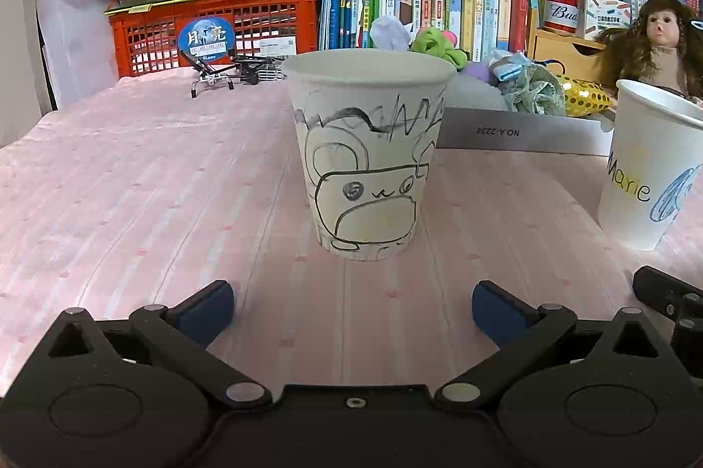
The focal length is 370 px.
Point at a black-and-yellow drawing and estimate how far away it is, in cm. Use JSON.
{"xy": [365, 155], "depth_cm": 14.6}
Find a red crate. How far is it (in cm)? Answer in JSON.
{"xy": [220, 29], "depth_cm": 54.0}
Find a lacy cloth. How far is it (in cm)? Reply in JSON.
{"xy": [536, 88], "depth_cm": 29.8}
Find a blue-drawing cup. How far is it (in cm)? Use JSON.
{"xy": [654, 167], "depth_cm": 15.4}
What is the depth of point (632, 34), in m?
0.461
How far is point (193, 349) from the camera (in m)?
0.072
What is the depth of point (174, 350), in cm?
7.0
